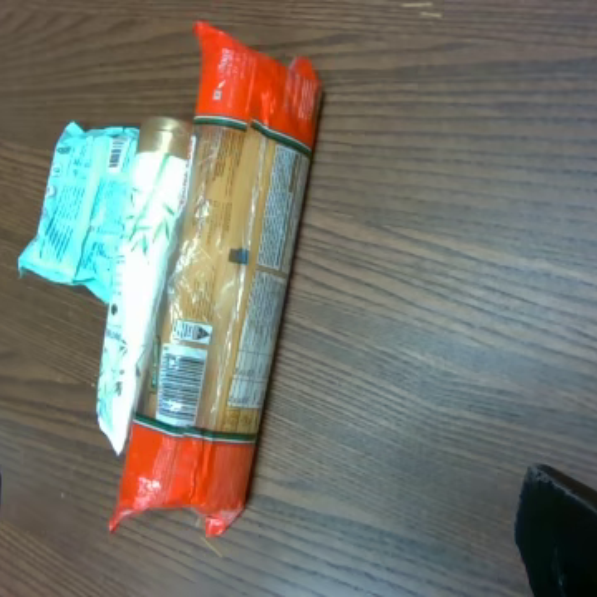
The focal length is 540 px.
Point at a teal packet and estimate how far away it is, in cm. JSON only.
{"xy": [72, 249], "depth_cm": 38.0}
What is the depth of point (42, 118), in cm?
45.7
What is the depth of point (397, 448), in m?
0.306
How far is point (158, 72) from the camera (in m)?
0.414
